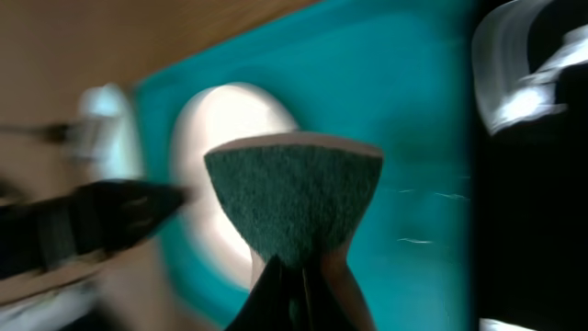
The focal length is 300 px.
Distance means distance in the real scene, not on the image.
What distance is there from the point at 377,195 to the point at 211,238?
0.22m

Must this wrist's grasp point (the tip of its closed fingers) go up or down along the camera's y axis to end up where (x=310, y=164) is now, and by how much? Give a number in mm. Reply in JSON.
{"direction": "up", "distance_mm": 35}

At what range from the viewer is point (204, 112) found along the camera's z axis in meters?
0.33

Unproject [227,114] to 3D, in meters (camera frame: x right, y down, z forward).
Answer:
(-0.064, -0.050, 0.299)

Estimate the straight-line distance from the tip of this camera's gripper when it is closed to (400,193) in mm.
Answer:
116

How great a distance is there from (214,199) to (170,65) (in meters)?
0.18

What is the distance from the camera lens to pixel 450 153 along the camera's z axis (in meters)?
0.16

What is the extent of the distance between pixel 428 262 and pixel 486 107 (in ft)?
0.31

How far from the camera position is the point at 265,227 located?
0.09 metres

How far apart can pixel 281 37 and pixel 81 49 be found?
0.54 metres

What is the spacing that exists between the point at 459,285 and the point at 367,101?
0.12 m

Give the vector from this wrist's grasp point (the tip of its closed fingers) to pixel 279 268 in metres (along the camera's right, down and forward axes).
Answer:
(-0.003, -0.006, -0.012)

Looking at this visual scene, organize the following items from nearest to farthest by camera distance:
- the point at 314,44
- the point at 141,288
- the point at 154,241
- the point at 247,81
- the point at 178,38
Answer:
the point at 314,44
the point at 247,81
the point at 178,38
the point at 154,241
the point at 141,288

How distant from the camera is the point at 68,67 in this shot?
2.034 ft

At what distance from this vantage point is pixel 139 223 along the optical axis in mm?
268

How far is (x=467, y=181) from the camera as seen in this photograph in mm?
159

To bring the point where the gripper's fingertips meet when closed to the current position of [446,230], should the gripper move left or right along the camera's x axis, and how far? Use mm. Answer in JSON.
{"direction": "right", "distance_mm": 90}

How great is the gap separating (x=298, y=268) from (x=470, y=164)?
12.3cm

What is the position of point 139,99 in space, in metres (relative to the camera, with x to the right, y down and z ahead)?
(-0.229, -0.097, 0.447)

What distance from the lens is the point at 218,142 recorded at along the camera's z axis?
0.32m

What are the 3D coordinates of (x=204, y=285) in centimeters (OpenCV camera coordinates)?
(-11.3, 15.8, 38.7)

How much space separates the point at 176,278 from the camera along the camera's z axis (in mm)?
438

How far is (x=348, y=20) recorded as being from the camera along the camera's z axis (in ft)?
0.63

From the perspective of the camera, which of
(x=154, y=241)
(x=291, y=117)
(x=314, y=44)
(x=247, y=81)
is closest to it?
(x=314, y=44)

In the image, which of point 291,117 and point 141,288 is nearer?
point 291,117

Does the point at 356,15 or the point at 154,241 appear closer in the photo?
the point at 356,15

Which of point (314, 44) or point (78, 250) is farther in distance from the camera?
point (78, 250)
